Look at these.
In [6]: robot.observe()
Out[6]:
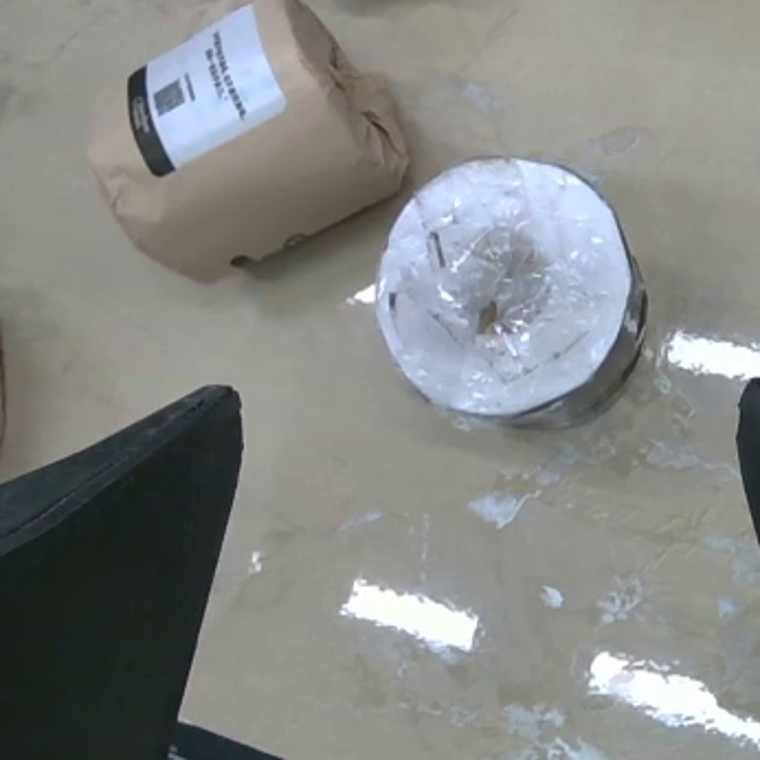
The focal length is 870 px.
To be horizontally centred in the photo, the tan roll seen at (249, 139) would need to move right.
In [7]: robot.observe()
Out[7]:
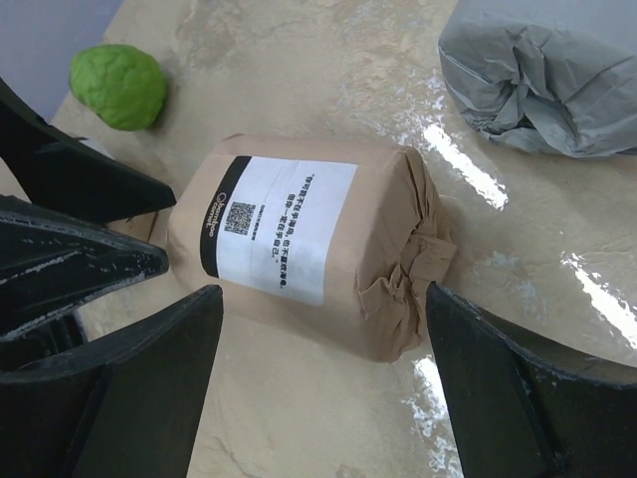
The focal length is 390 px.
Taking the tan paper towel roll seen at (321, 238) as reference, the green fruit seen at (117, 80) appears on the left side in the photo.
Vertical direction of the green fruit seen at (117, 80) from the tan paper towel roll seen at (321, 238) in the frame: up
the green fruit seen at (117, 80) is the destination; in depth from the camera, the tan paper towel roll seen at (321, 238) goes farther
